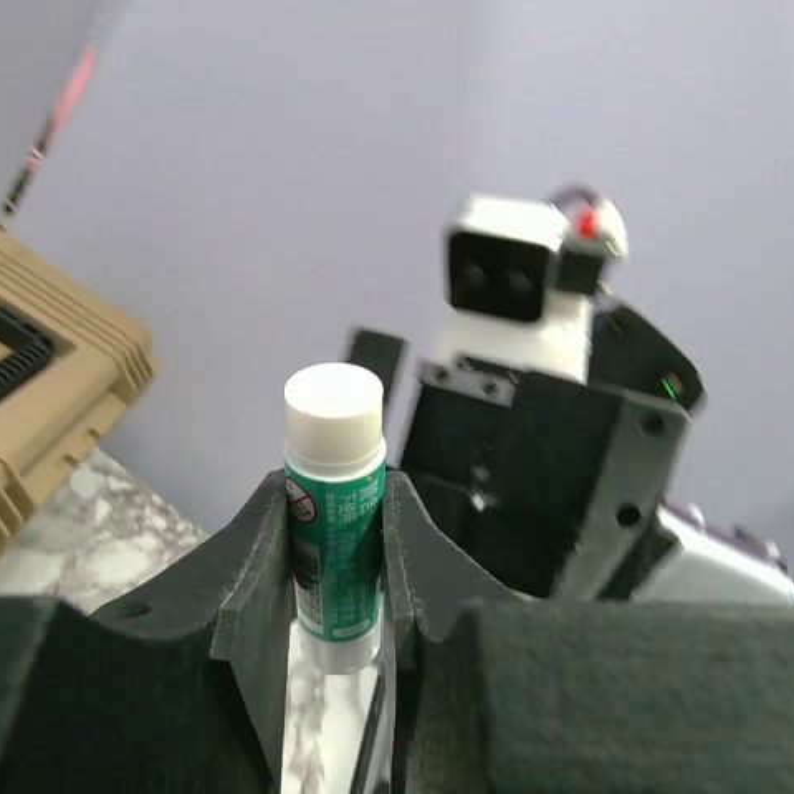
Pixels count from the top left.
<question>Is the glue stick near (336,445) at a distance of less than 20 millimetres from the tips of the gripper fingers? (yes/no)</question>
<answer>No</answer>
